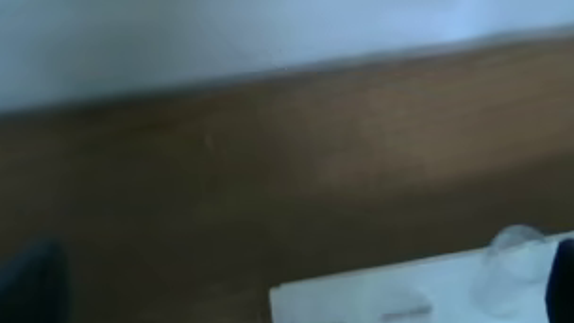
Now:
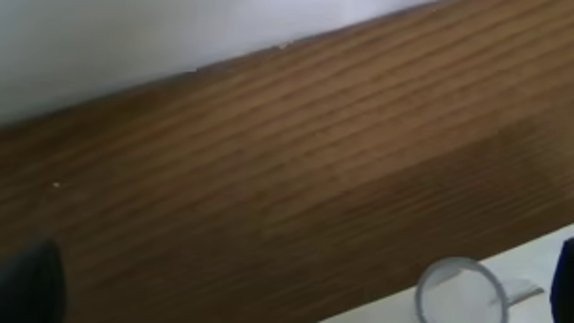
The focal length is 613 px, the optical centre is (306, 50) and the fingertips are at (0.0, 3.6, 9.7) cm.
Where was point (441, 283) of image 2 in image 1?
[508, 246]
